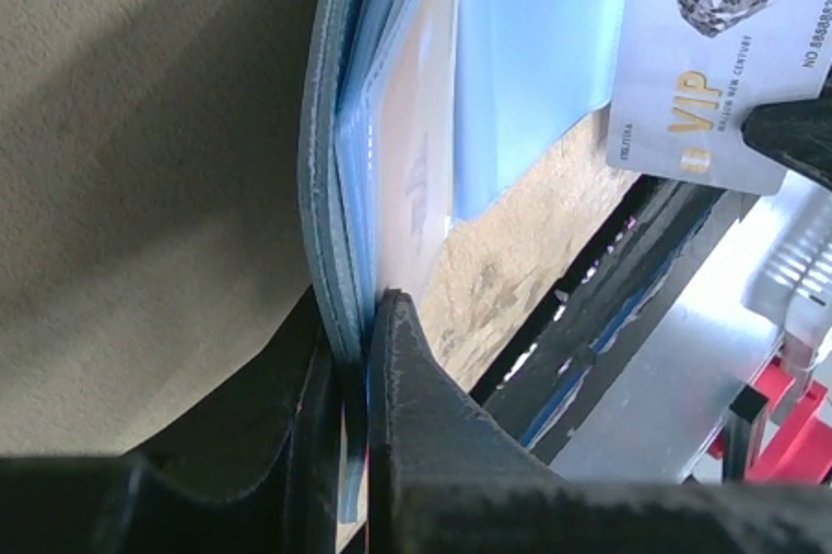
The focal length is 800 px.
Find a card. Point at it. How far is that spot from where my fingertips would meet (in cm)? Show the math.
Where the fingertips would meet: at (360, 304), depth: about 14.8 cm
Card: at (732, 36), depth: about 20.6 cm
Ahead = object depth - fingertip depth = 20.6 - 14.8 = 5.8 cm
Right of the fingertips: about 9.4 cm
Down from the fingertips: about -6.0 cm
Distance = sqrt(ahead^2 + right^2 + down^2) = sqrt(5.8^2 + 9.4^2 + (-6.0)^2) = 12.6 cm
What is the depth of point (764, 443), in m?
0.94
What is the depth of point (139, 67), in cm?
12.4
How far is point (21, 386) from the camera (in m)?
0.14
